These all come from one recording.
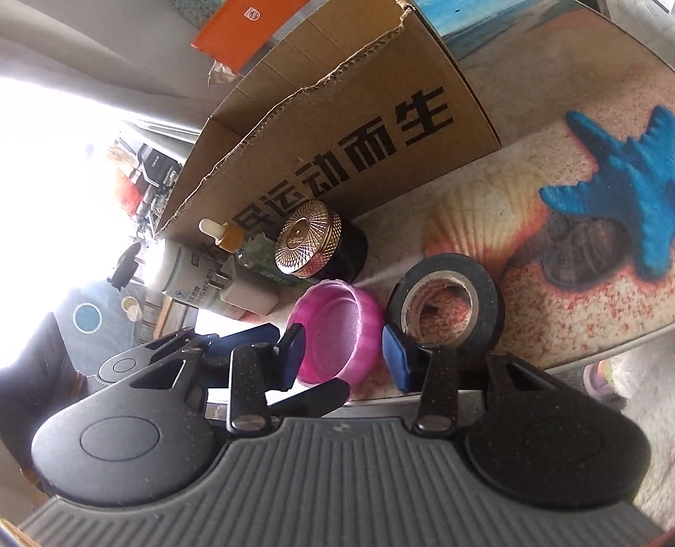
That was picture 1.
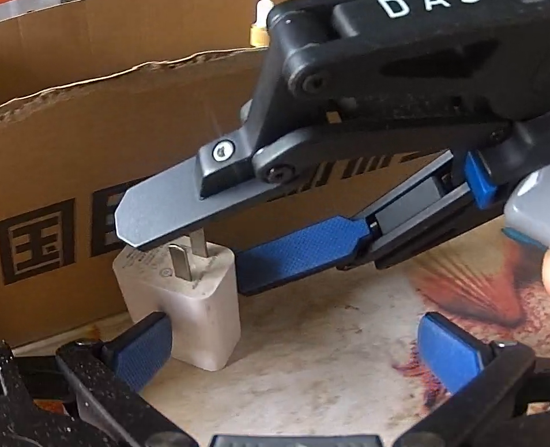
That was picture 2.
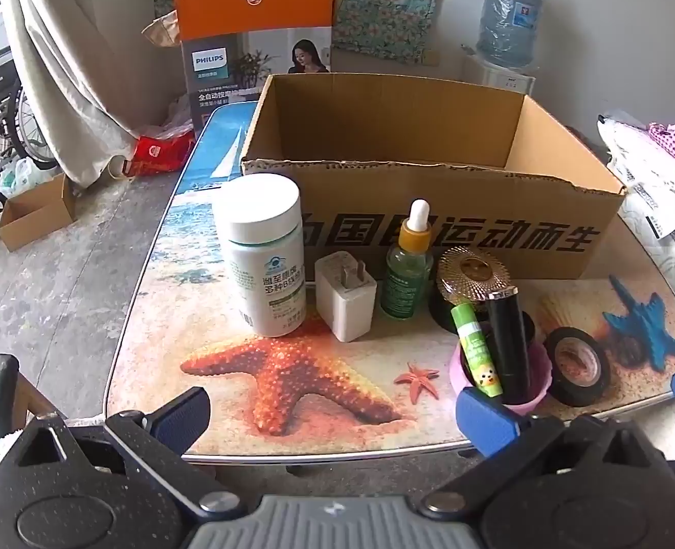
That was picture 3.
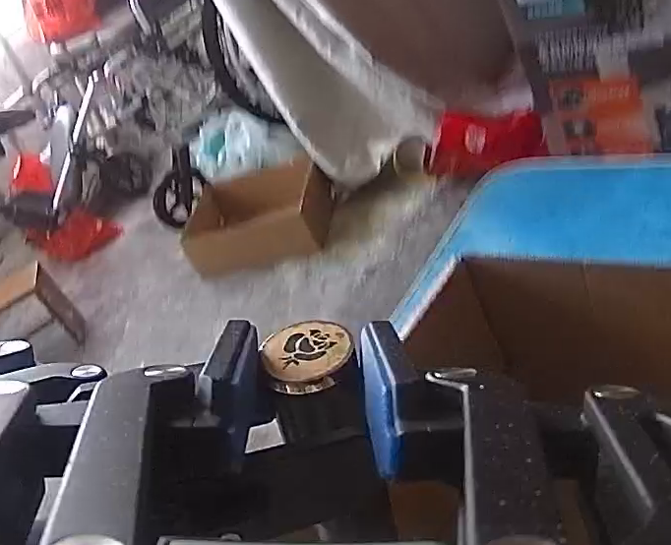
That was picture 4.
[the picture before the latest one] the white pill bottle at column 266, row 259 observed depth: 225 mm
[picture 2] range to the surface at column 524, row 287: 211 mm
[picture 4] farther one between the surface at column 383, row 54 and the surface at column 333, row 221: The surface at column 333, row 221
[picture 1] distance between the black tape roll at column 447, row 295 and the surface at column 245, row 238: 156 mm
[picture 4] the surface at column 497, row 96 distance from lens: 1409 mm
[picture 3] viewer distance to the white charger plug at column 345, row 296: 249 mm
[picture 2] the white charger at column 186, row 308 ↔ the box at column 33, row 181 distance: 71 mm
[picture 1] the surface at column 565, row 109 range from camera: 157 mm
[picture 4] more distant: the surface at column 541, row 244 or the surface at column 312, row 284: The surface at column 312, row 284
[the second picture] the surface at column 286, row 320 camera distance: 198 mm
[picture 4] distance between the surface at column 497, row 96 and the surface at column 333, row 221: 451 mm
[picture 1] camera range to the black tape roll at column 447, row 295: 177 mm
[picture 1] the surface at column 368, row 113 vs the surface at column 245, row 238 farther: The surface at column 245, row 238
